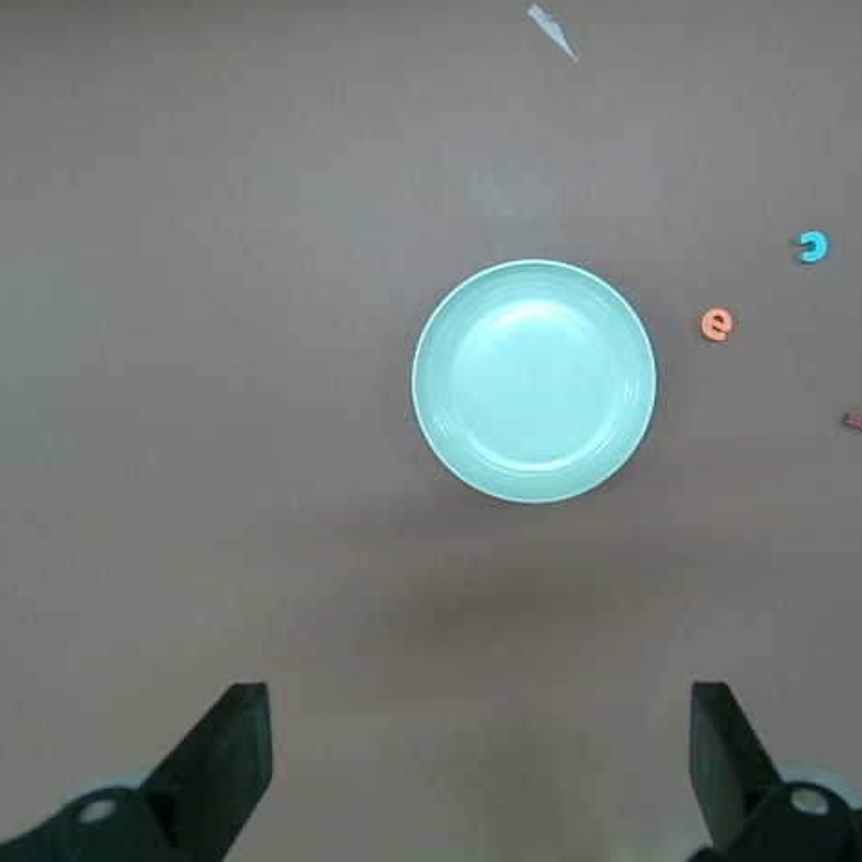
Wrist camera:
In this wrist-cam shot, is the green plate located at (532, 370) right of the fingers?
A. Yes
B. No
A
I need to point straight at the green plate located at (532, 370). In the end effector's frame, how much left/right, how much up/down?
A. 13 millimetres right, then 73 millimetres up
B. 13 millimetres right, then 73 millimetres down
A
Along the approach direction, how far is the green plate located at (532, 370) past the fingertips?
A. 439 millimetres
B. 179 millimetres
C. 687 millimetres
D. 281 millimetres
A
